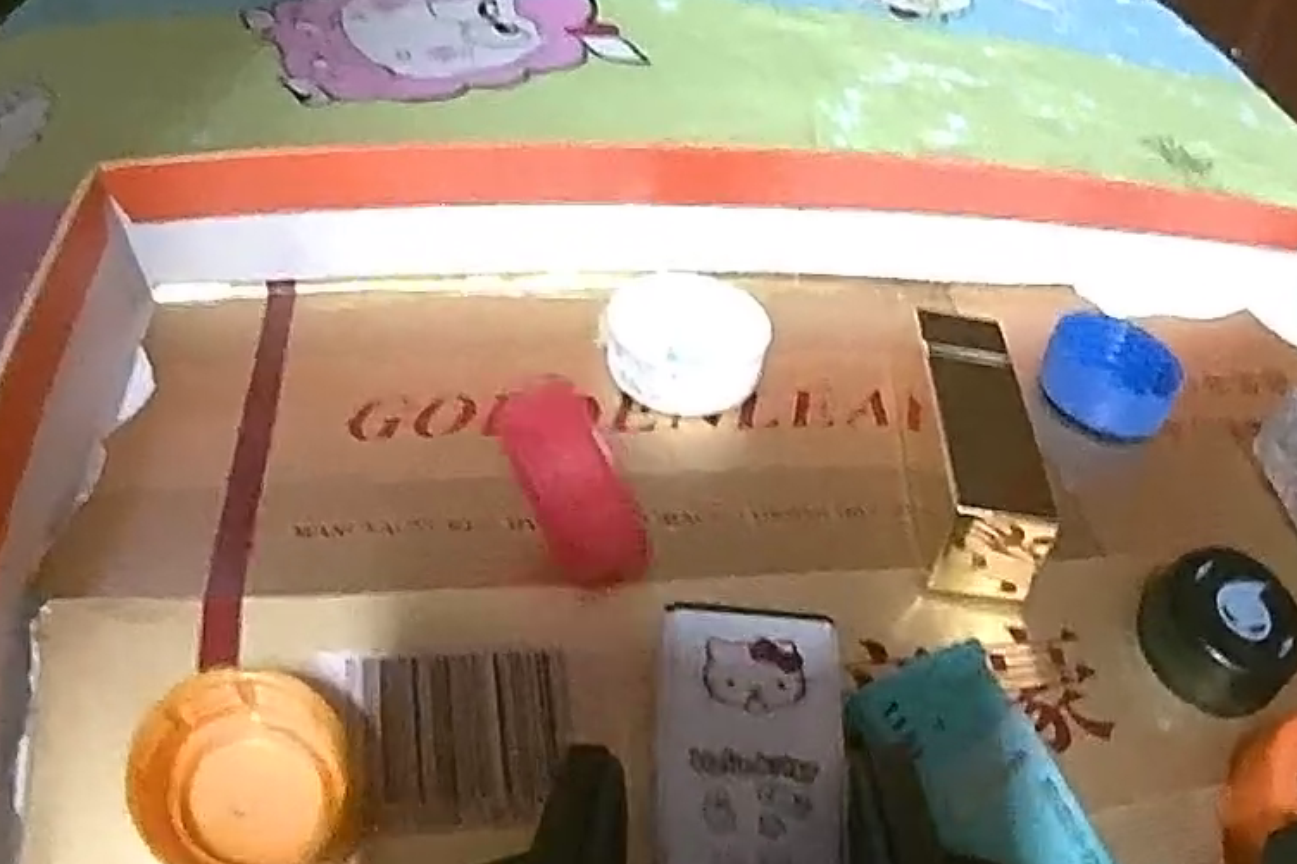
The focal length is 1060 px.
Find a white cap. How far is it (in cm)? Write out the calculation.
Location: (687, 340)
Edge pixels: (601, 345), (770, 345)
Apparent span = 770 − 601 = 169 px
True span ≈ 3.1 cm
Depth = focal length × true span ÷ apparent span = 1060 × 3.1 ÷ 169 = 19.4 cm
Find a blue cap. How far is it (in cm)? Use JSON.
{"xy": [1111, 373], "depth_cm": 21.7}
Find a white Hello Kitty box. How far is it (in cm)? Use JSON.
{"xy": [747, 849], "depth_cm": 12.4}
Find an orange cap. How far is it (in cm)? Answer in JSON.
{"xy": [247, 797], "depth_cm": 11.9}
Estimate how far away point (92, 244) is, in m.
0.168
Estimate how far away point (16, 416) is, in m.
0.137
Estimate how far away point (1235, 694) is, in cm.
16.1
